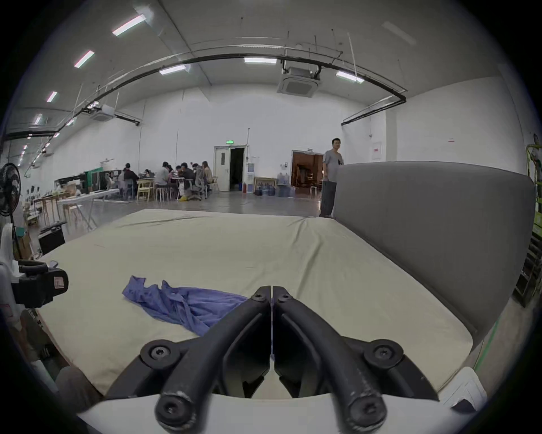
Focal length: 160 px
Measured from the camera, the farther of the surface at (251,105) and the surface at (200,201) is the surface at (251,105).
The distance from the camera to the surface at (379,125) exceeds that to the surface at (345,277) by 517 cm.
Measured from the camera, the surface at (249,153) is 664 cm away.
